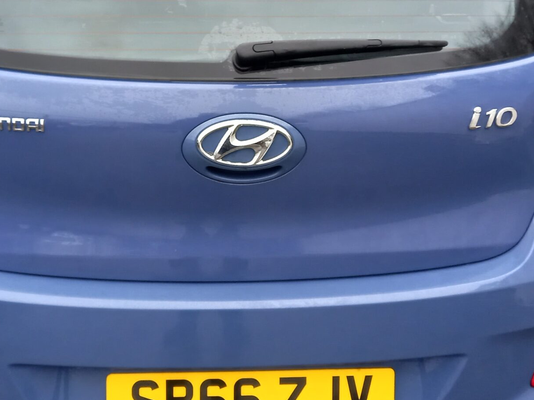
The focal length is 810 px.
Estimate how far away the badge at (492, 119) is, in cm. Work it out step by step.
Endpoints: (470, 118), (517, 118)
Physical size ≈ 7.8 cm
Size in pixels = 517 - 470 = 47 px
Depth = focal length * physical size / size in pixels = 810 * 7.8 / 47 = 134.4 cm
